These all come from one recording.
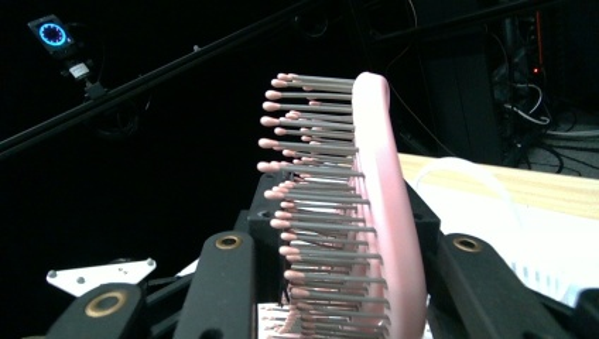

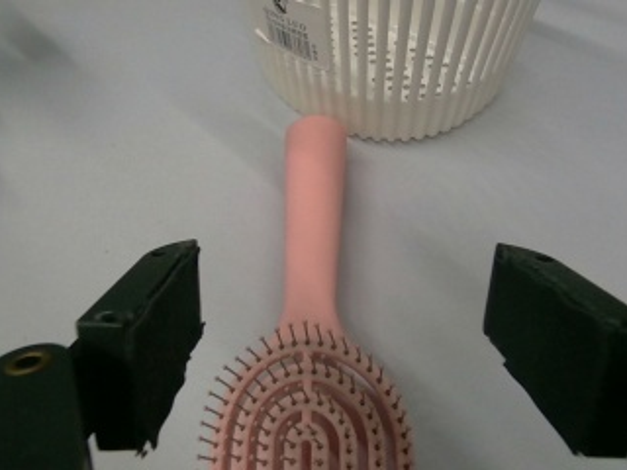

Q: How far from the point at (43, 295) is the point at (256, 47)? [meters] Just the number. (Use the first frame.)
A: 1.012
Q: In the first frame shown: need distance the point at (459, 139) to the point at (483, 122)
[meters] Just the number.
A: 0.126
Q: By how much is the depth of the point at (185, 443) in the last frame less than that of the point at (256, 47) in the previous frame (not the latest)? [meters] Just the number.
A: 0.923
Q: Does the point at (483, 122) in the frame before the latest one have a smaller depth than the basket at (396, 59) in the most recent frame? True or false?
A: False.
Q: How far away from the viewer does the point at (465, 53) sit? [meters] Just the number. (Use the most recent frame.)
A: 0.182
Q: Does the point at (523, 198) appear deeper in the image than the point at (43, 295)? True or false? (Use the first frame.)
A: False.
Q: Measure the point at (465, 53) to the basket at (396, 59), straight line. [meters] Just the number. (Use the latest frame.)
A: 0.030
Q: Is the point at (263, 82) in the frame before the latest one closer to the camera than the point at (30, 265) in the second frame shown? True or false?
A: False.
